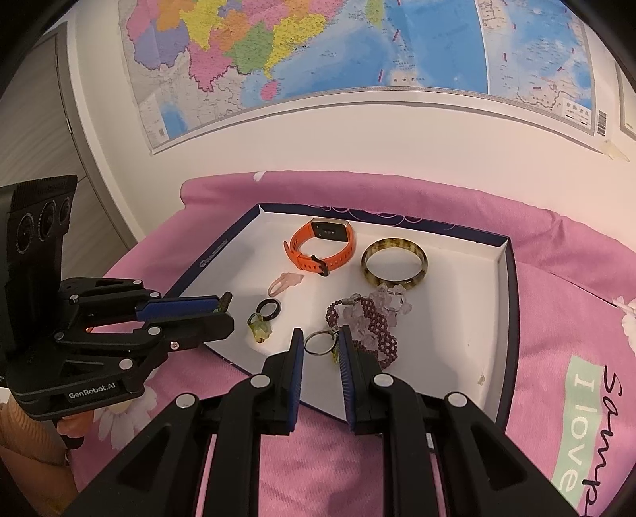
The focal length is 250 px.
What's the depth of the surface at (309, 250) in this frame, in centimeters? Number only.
25.8

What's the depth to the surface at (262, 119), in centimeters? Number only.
30.7

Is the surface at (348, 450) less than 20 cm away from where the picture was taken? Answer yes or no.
Yes.

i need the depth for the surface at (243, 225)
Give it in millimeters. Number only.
292

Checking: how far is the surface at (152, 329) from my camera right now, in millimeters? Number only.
104

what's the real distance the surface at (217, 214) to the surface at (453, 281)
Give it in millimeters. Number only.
390

